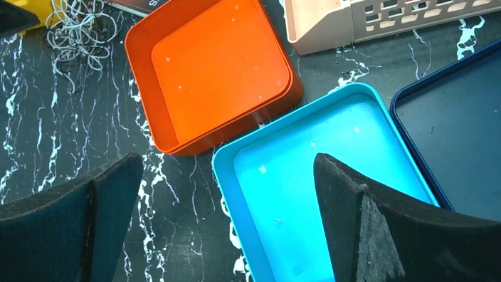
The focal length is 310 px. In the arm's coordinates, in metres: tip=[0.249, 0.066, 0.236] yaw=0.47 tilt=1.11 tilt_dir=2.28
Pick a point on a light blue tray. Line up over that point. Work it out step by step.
Light blue tray: pixel (340, 126)
Spot straight below the gripper: (315, 170)
Gap right in the image ≈ 0.030 m
Gap up in the image ≈ 0.048 m
Image right, in the arm's axes = (cos(yaw), sin(yaw)) = (cos(0.47), sin(0.47)) = (0.892, 0.453)
Image up, in the arm's axes = (-sin(yaw), cos(yaw)) = (-0.453, 0.892)
Move = gap right · image right + gap up · image up = 0.030 · (0.892, 0.453) + 0.048 · (-0.453, 0.892) = (0.005, 0.056) m
New position = tip + move = (0.249, 0.066) + (0.005, 0.056) = (0.254, 0.122) m
Distance to move = √(0.005² + 0.056²) = 0.056 m
Already lined up (within 0.02 m)? 0.056 ≥ 0.02, so no
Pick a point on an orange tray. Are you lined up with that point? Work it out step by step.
Orange tray: pixel (217, 78)
Spot straight below the gripper: (315, 170)
Gap right in the image ≈ -0.124 m
Gap up in the image ≈ 0.123 m
Image right, in the arm's axes = (cos(yaw), sin(yaw)) = (cos(0.47), sin(0.47)) = (0.892, 0.453)
Image up, in the arm's axes = (-sin(yaw), cos(yaw)) = (-0.453, 0.892)
Move = gap right · image right + gap up · image up = -0.124 · (0.892, 0.453) + 0.123 · (-0.453, 0.892) = (-0.166, 0.054) m
New position = tip + move = (0.249, 0.066) + (-0.166, 0.054) = (0.083, 0.120) m
Distance to move = √((-0.166)² + 0.054²) = 0.175 m
Lined up (within 0.02 m)? 0.175 ≥ 0.02, so no
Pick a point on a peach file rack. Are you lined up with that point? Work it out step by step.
Peach file rack: pixel (330, 21)
Spot straight below the gripper: (315, 170)
Gap right in the image ≈ 0.034 m
Gap up in the image ≈ 0.140 m
Image right, in the arm's axes = (cos(yaw), sin(yaw)) = (cos(0.47), sin(0.47)) = (0.892, 0.453)
Image up, in the arm's axes = (-sin(yaw), cos(yaw)) = (-0.453, 0.892)
Move = gap right · image right + gap up · image up = 0.034 · (0.892, 0.453) + 0.140 · (-0.453, 0.892) = (-0.033, 0.140) m
New position = tip + move = (0.249, 0.066) + (-0.033, 0.140) = (0.216, 0.206) m
Distance to move = √((-0.033)² + 0.140²) = 0.144 m
Lined up (within 0.02 m)? 0.144 ≥ 0.02, so no
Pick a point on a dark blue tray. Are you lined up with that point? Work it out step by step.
Dark blue tray: pixel (468, 112)
Spot straight below the gripper: (315, 170)
Gap right in the image ≈ 0.151 m
Gap up in the image ≈ 0.054 m
Image right, in the arm's axes = (cos(yaw), sin(yaw)) = (cos(0.47), sin(0.47)) = (0.892, 0.453)
Image up, in the arm's axes = (-sin(yaw), cos(yaw)) = (-0.453, 0.892)
Move = gap right · image right + gap up · image up = 0.151 · (0.892, 0.453) + 0.054 · (-0.453, 0.892) = (0.110, 0.117) m
New position = tip + move = (0.249, 0.066) + (0.110, 0.117) = (0.359, 0.183) m
Distance to move = √(0.110² + 0.117²) = 0.161 m
Lined up (within 0.02 m)? 0.161 ≥ 0.02, so no
